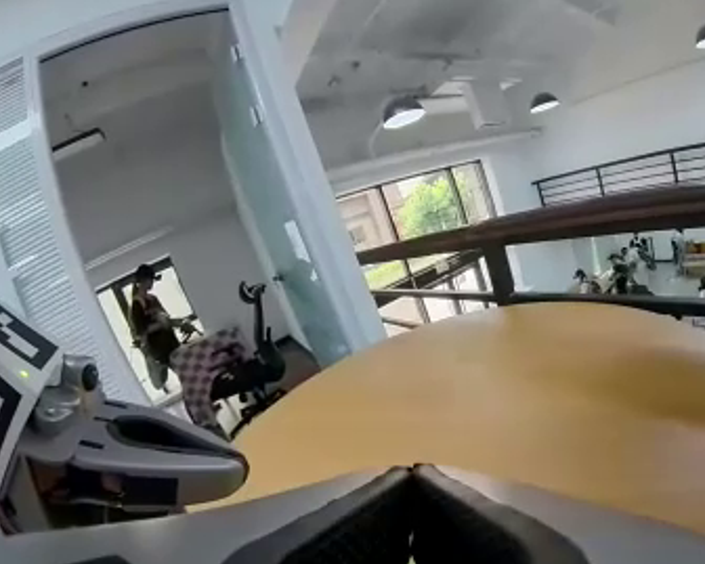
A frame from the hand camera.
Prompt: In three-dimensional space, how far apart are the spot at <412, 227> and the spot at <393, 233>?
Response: 1.1 feet

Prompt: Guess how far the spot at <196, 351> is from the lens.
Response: 8.6 feet

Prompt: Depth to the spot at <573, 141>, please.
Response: 16.3 feet

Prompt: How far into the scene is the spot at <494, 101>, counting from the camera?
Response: 12.3 feet

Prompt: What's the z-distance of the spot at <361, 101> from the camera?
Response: 14.8 feet

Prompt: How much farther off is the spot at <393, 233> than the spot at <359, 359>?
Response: 14.6 feet

